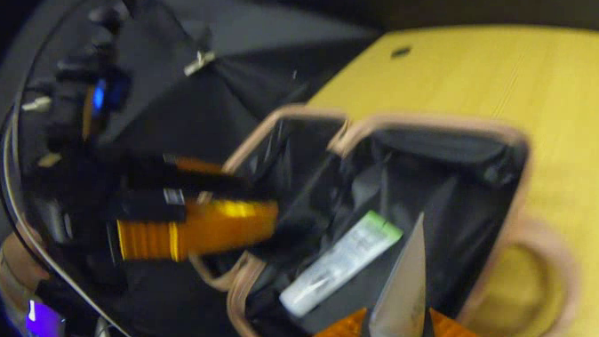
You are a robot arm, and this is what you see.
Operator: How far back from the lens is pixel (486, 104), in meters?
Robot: 0.359 m
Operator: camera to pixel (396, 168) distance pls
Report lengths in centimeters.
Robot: 32.3 cm
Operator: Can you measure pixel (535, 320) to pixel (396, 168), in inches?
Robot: 9.6 in
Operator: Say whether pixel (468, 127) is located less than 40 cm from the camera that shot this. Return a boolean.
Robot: true
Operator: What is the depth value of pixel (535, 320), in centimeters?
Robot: 14.3 cm
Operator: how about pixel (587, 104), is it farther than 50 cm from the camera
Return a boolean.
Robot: false
